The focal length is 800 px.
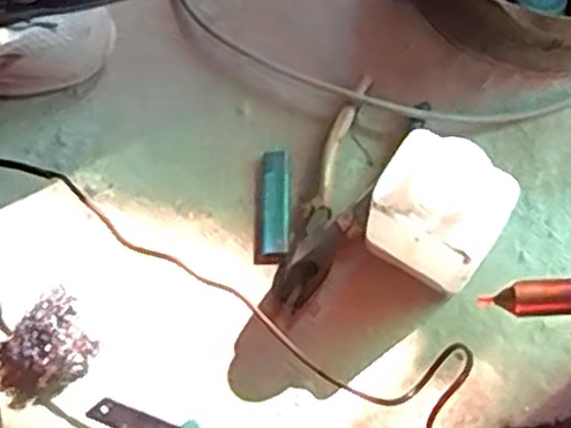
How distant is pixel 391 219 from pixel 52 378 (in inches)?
10.46

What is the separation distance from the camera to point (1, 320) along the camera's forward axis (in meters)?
0.615

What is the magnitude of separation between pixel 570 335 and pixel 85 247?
1.218 feet

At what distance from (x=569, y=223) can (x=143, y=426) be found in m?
0.348

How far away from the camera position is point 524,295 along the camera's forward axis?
0.397m

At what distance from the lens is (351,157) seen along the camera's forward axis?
2.076ft

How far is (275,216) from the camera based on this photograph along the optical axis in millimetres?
607

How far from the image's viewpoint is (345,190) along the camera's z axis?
24.61 inches

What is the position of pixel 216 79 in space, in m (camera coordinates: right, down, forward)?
(-0.056, -0.112, 0.665)

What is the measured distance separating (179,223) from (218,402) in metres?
0.140

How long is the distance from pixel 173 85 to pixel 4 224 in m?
0.170

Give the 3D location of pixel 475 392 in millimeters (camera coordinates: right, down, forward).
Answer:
(136, 127, 568)

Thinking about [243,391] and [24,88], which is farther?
[24,88]

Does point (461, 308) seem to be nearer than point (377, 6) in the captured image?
Yes

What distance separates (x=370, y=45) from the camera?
0.670 meters

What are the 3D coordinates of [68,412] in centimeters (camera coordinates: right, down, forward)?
(-15.0, 13.8, 58.9)

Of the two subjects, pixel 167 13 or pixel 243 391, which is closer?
pixel 243 391

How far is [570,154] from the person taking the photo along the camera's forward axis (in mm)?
627

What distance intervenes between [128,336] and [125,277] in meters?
0.046

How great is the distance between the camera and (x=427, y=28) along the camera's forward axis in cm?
66.4

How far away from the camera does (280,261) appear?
0.603 metres
